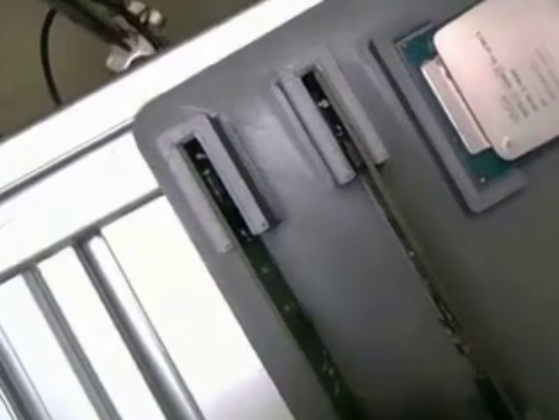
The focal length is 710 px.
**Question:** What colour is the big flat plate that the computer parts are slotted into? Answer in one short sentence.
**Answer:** The plate is grey.

**Question:** From where this photo was taken, how far away is the ram at (274, 276)?
**Answer:** 19.5 centimeters

**Question:** Measure how far the ram at (274, 276) and point (525, 354) are from each other.
**Answer:** 7.7 centimeters

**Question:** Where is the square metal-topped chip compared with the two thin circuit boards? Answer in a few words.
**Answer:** To their right

**Question:** What's the depth to point (206, 168)?
**Answer:** 18.4 centimeters

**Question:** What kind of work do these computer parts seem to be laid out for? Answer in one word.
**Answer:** Assembly

